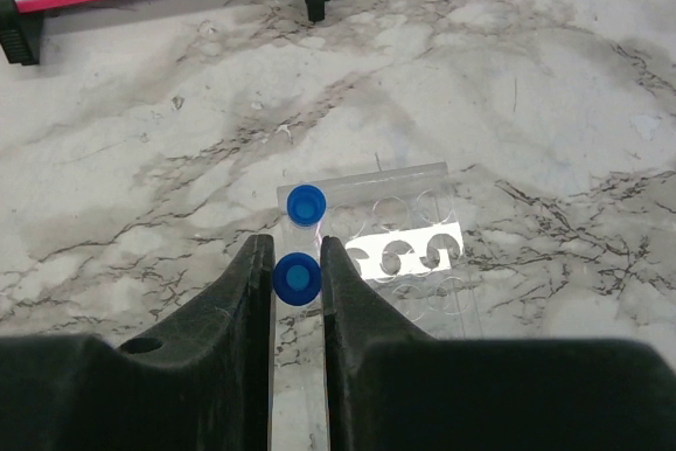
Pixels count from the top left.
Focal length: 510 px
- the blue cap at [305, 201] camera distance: 0.15 m.
